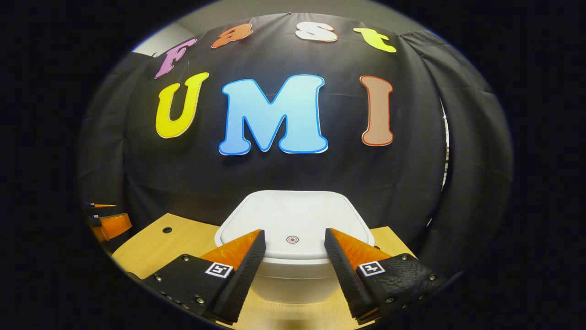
Input: Is the camera closer to the point at [274, 250] than to the point at [176, 171]? Reply YES or NO.
Output: YES
Input: Which object, the point at [193, 167] or the point at [293, 253], has more distance to the camera?
Output: point at [193, 167]
Input: Compute the depth of the point at [317, 162] in camera coordinates. In cm, please. Digits only.
Output: 44.7
Input: Estimate depth: the point at [230, 73]. In cm, please. Digits only.
Output: 38.3
Input: What distance separates the point at [274, 135] from the camera? In cm, please. Digits only.
Output: 41.5
Input: how far between the point at [274, 135] and the point at [293, 253]
In cm, please. Digits only.
Output: 36.0
